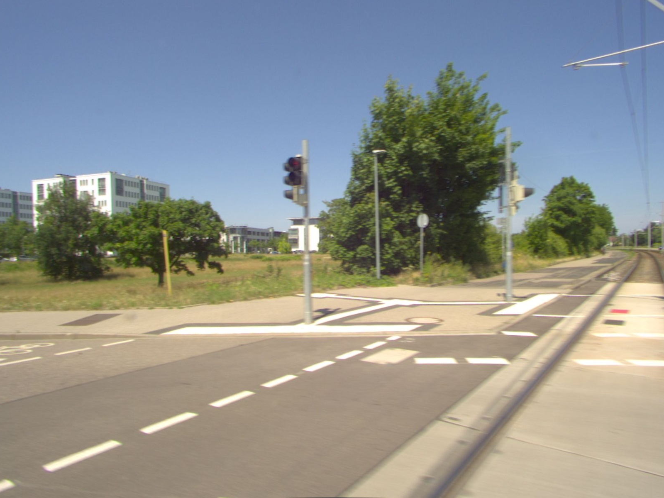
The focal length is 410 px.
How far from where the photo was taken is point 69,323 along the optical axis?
8538mm

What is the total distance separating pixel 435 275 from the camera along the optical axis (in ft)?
60.8

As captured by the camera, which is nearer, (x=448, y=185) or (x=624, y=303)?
(x=624, y=303)

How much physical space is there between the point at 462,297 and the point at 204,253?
2166cm

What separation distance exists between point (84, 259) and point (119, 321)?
55.6 m

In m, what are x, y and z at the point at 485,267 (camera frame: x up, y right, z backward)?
(-1.13, 10.13, -26.78)

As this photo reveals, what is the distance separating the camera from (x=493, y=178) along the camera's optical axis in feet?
73.6

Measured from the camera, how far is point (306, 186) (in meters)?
8.11

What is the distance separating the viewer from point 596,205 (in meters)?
58.6

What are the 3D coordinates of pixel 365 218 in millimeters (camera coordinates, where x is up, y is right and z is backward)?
(1296, 1502, -17991)

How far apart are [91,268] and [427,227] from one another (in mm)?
54064

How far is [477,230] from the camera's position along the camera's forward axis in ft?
86.0

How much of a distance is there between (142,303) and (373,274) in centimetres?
949

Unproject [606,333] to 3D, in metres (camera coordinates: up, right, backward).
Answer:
(-1.45, 4.92, -7.23)

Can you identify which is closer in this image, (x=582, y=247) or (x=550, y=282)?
(x=550, y=282)

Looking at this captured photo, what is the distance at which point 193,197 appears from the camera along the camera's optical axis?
3183cm

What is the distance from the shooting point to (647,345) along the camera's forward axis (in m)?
6.27

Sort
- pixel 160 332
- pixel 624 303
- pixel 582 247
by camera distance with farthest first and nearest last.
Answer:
pixel 582 247, pixel 624 303, pixel 160 332

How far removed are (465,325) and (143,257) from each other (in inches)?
1015

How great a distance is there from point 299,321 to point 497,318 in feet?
13.7

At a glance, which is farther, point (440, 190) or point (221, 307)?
point (440, 190)

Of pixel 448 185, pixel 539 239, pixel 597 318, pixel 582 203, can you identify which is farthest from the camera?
pixel 582 203

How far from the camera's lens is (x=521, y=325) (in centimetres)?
802
